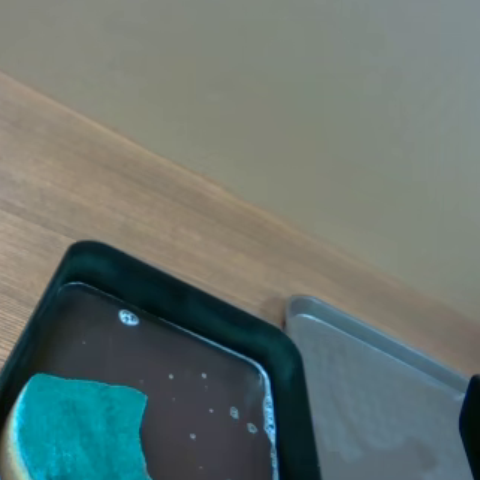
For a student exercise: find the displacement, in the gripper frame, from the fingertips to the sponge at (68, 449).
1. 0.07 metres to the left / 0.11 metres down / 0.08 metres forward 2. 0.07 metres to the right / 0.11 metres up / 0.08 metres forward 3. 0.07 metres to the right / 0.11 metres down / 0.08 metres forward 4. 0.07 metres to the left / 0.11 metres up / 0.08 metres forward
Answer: 1
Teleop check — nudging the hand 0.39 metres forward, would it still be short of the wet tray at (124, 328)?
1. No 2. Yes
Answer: 1
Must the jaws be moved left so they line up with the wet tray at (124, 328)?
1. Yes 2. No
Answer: 1
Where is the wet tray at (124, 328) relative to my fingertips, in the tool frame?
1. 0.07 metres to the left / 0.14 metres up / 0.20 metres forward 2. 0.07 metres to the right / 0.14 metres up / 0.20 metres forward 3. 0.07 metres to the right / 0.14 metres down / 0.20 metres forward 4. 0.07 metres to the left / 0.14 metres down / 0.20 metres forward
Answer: 4
